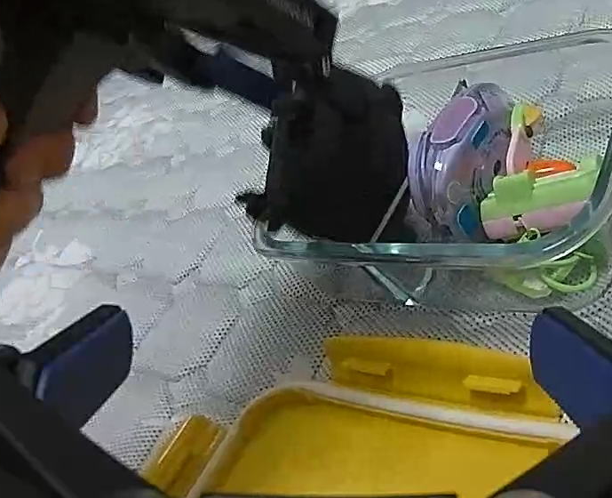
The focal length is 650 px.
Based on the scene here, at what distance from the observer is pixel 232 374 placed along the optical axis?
13.83 inches

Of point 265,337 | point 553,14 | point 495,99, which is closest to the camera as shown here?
point 495,99

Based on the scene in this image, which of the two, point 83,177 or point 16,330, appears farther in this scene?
point 83,177

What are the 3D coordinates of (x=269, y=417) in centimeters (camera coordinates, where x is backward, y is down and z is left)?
(-31.1, 8.1, 1.8)

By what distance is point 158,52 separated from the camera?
24.9 centimetres

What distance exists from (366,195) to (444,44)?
22.8 cm

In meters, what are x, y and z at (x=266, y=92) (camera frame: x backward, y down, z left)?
(-0.297, -0.071, 0.018)

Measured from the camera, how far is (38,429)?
74mm

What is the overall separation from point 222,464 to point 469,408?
11.9cm

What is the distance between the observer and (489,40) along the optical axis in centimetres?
44.7

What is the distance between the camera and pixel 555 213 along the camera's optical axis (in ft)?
0.833

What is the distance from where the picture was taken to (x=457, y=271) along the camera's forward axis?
0.314 meters

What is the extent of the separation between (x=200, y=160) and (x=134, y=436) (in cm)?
28.5

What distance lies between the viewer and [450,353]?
255mm

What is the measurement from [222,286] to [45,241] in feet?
1.036

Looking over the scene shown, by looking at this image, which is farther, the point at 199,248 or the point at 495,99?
the point at 199,248

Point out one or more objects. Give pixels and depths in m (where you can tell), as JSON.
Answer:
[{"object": "yellow lid", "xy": [355, 440], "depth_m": 0.276}, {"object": "purple round toy", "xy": [457, 156], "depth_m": 0.283}, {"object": "green cord", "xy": [560, 276]}]

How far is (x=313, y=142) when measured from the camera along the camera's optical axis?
296 mm
